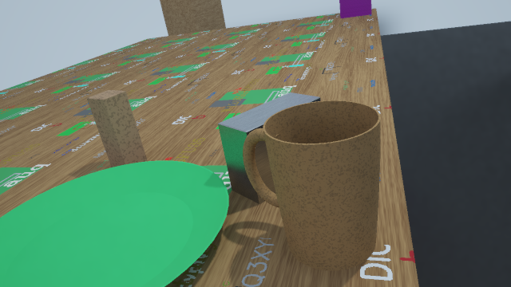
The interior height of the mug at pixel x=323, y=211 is 0.096 m.
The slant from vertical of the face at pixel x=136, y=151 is 0°.
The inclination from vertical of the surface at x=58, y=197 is 60°.
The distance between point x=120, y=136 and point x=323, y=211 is 0.299 m.
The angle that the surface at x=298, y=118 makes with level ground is 89°.
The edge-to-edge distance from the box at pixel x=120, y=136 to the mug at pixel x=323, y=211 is 0.205 m.
